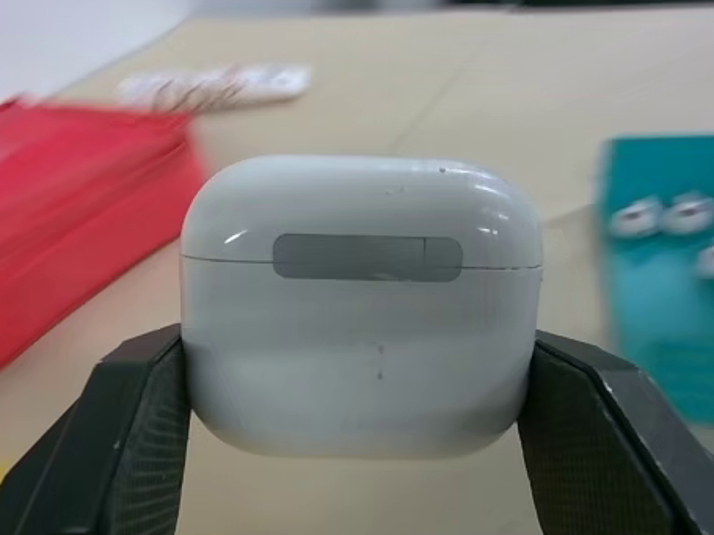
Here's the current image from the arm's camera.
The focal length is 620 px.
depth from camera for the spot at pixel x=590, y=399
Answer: Roughly 75 millimetres.
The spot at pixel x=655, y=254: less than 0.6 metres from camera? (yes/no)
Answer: yes
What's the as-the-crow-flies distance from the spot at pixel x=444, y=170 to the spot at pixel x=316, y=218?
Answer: Approximately 19 millimetres.
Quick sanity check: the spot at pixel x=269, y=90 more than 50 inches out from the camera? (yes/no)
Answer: no
